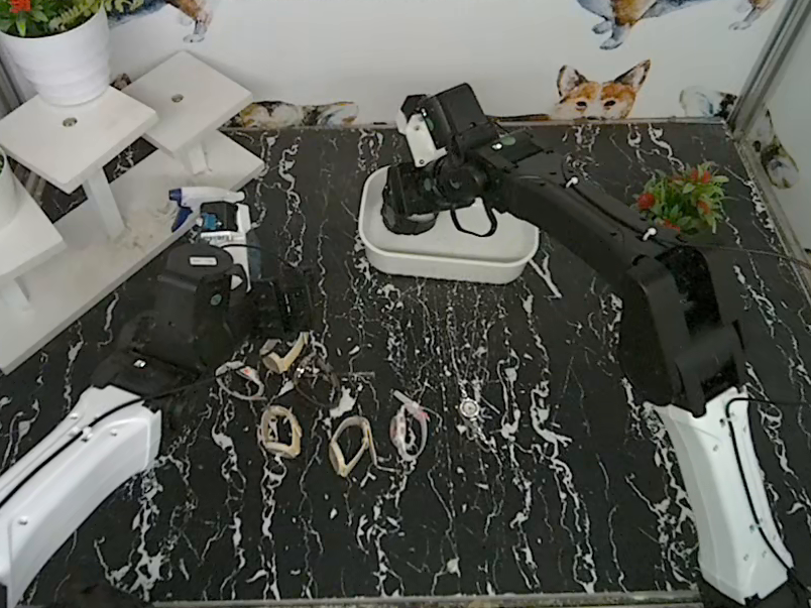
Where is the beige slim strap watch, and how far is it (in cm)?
(345, 466), 85.9 cm
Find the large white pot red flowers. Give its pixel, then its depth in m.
(49, 13), 0.861 m
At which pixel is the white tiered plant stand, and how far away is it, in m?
(111, 168), 1.192 m
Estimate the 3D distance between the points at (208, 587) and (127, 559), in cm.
9.5
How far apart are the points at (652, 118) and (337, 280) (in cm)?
61.9
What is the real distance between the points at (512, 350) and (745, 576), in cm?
38.1
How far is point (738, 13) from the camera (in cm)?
113.3
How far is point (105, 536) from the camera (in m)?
0.838
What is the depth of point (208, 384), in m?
0.653
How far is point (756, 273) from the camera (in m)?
1.062
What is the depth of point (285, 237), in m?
1.104
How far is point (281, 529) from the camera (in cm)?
84.5
